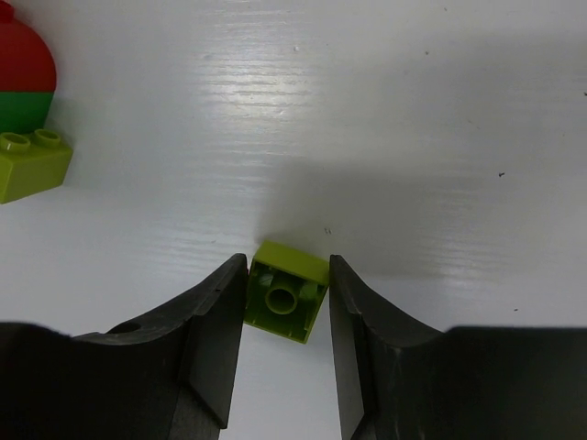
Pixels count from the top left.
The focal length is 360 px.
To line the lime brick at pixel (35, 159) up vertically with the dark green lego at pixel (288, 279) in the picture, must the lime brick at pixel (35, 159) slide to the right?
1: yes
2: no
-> 1
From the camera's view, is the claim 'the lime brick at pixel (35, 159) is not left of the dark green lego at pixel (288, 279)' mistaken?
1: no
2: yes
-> 2
